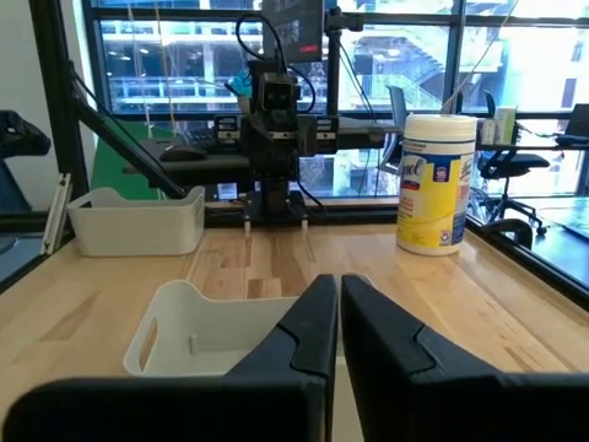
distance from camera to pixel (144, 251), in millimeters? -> It's roughly 630 millimeters from the lens.
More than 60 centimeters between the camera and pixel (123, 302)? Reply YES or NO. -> NO
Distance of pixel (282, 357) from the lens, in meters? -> Looks like 0.062 meters.
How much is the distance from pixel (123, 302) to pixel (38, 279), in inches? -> ~6.0 inches
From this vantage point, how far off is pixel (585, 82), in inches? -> I'd say 139.3 inches.
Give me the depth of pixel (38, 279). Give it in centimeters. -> Maybe 55.2 centimeters.
